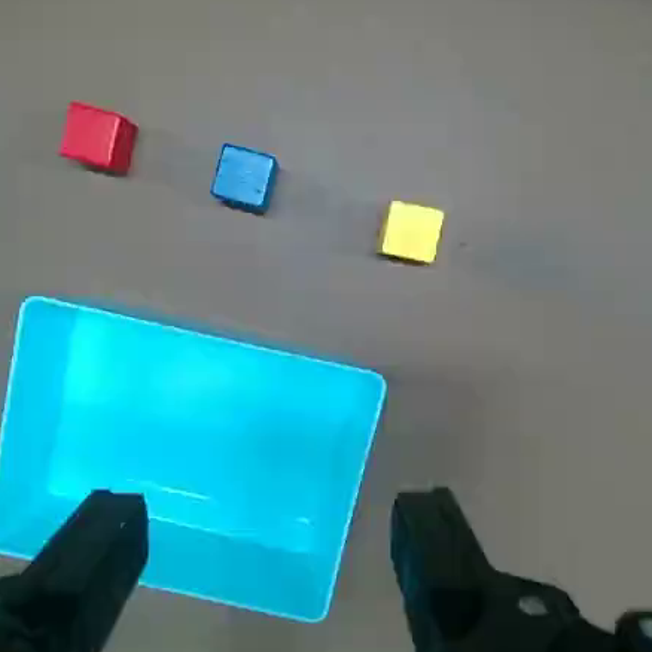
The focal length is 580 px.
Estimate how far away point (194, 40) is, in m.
0.553
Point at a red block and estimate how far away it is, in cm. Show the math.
Position in the image: (98, 139)
Opposite edges: (91, 165), (106, 111)
Size in pixels = √((106 − 91)² + (165 − 111)²) = 56 px
Physical size ≈ 5.1 cm
Distance from the camera = focal length × physical size / size in pixels = 580 × 5.1 / 56 = 52.8 cm
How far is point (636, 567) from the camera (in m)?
0.621
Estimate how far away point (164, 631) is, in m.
0.636
